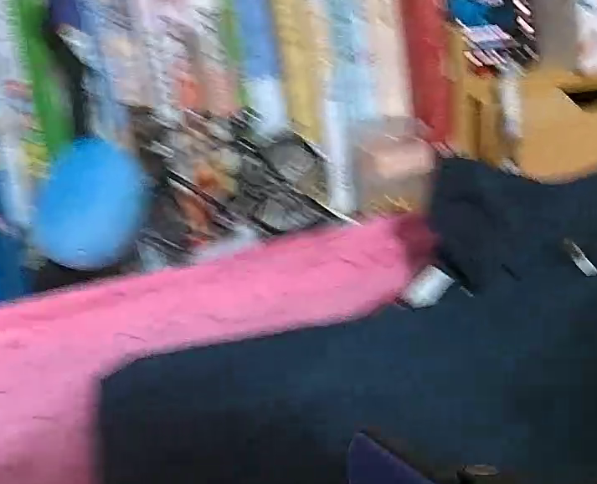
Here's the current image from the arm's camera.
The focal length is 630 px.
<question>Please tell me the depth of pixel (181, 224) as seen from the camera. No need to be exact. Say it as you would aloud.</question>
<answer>sixteen inches</answer>
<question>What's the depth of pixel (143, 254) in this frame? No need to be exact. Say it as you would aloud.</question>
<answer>fifteen inches</answer>
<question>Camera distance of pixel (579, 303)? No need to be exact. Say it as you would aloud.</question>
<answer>eleven inches</answer>
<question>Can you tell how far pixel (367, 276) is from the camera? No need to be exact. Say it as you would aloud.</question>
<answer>fourteen inches</answer>
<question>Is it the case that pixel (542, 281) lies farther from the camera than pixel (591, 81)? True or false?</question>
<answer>false</answer>
